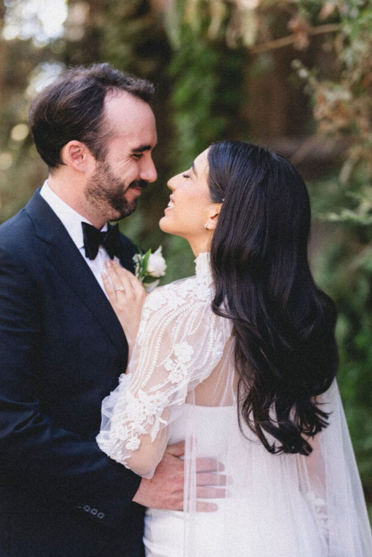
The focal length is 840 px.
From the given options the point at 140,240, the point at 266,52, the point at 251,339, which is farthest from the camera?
the point at 266,52

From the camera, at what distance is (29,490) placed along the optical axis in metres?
2.22

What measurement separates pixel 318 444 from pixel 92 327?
0.74 meters

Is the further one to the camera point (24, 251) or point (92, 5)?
point (92, 5)

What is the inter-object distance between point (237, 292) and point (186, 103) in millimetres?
4607

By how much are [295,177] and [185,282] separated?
15.6 inches

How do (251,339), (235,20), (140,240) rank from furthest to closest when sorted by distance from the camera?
(140,240) → (235,20) → (251,339)

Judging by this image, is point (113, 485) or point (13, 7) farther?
point (13, 7)

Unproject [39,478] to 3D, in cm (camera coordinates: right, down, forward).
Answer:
(-37, 51, 211)

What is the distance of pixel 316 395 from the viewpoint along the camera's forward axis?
2239mm

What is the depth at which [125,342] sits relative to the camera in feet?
7.73

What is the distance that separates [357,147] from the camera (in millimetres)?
4079

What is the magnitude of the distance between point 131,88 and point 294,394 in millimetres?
1022

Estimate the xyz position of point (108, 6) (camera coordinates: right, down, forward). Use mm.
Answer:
(-622, -2172, 6933)

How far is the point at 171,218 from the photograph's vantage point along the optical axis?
230 centimetres

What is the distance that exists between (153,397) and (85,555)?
0.52 metres

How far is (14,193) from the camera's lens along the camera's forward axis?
7935 millimetres

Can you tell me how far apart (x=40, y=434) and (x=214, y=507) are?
498 millimetres

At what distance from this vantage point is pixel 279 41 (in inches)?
170

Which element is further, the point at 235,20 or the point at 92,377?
the point at 235,20

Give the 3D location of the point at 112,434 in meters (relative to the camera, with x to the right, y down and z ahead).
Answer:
(-0.19, 0.40, 2.13)

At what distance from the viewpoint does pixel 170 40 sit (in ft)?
21.8

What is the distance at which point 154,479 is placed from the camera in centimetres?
225
